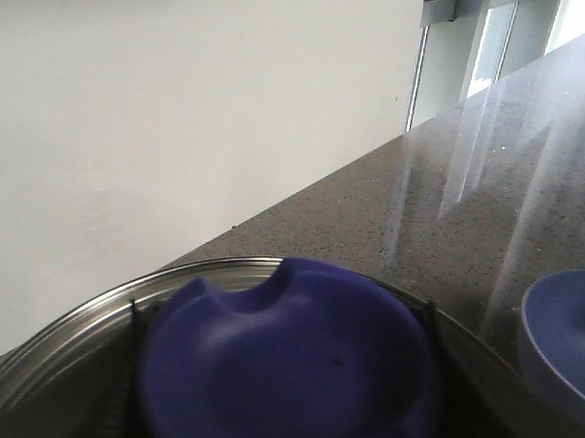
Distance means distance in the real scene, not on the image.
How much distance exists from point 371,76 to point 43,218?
16.03 inches

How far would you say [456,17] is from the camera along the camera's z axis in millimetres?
1324

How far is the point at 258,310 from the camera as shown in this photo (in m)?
0.097

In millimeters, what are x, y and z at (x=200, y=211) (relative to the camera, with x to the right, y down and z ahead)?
(-87, -7, 447)

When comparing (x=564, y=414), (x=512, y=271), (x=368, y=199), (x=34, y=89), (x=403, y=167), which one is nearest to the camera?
(x=564, y=414)

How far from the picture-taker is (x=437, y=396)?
0.085 m

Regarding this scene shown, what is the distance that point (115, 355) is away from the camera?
8.3 centimetres

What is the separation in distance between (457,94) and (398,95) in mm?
886

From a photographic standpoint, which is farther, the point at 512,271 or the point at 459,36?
the point at 459,36

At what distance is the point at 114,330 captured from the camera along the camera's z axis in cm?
18.0

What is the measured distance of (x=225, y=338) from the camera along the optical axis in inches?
3.63

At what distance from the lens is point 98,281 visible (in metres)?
0.390

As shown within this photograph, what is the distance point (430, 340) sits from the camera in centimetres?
9.2

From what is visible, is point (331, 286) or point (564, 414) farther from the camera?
point (331, 286)

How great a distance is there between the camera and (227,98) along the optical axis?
415 mm

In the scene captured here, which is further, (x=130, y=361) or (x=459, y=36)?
(x=459, y=36)

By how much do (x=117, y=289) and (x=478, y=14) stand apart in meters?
1.394

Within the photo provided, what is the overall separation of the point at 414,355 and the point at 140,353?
50mm

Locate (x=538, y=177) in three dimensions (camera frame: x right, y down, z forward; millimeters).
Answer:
(317, -54, 612)

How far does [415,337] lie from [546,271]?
1.392 ft

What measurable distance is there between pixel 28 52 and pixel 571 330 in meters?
0.418

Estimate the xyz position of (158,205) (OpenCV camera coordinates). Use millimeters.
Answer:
(-115, -12, 405)

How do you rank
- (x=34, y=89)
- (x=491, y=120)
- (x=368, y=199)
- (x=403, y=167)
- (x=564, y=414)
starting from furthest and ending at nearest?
(x=491, y=120), (x=403, y=167), (x=368, y=199), (x=34, y=89), (x=564, y=414)
